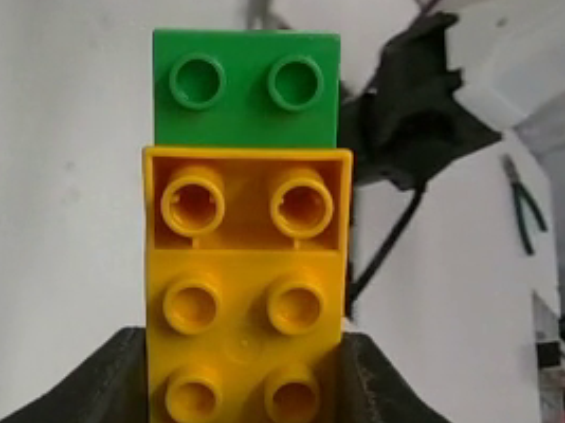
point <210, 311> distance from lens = 0.131 m.
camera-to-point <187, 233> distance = 0.127 m.
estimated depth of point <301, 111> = 0.140 m.
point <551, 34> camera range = 0.454 m.
